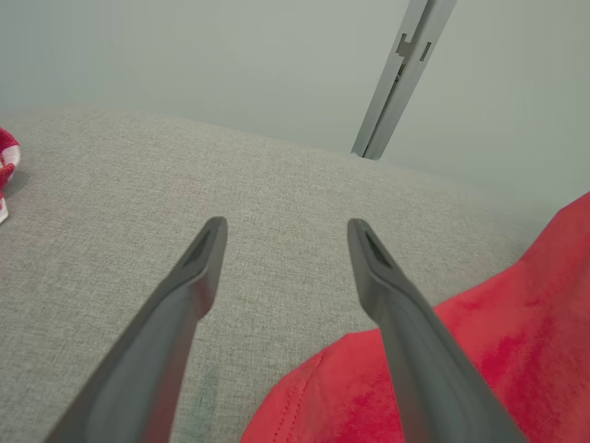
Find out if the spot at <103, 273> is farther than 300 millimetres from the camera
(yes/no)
No.
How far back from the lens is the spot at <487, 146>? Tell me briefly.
Roughly 703 millimetres from the viewpoint.
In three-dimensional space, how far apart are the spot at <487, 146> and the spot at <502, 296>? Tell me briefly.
It comes to 580 millimetres.
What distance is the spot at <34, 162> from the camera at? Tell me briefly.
Around 239 millimetres.
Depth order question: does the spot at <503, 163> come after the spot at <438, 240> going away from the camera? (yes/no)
Yes.
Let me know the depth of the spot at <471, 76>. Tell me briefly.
Approximately 609 millimetres.
